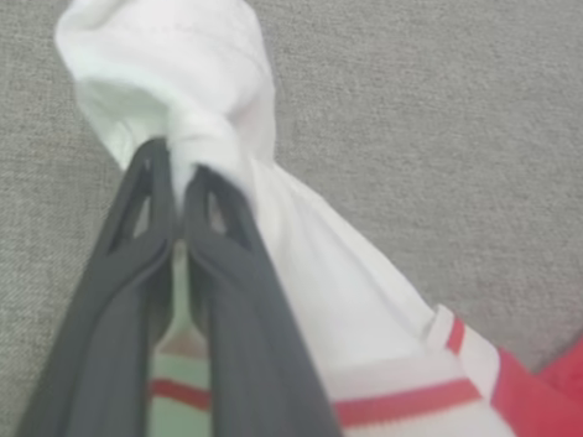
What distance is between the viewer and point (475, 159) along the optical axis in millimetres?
234

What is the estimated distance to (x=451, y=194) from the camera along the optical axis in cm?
22.0

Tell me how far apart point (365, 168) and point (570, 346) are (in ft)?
0.270

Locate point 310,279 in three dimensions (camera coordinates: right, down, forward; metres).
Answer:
(0.003, 0.010, 0.111)

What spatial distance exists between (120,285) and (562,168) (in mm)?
218

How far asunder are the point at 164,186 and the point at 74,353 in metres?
0.030

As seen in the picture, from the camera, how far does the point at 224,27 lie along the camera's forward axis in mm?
109

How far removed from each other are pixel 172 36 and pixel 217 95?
1.5cm

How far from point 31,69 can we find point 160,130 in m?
0.107

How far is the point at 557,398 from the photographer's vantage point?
0.608ft

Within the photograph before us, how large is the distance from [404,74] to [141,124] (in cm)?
16.5

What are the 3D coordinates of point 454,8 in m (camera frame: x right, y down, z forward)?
(0.077, -0.099, 0.287)

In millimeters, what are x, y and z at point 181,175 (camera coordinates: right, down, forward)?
(-17, -6, 90)

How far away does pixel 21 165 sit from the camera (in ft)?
0.543

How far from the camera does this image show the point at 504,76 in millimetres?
269

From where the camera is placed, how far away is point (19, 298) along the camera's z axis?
15.0cm

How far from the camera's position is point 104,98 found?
3.98 inches

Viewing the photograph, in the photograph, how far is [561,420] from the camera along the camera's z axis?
7.15 inches
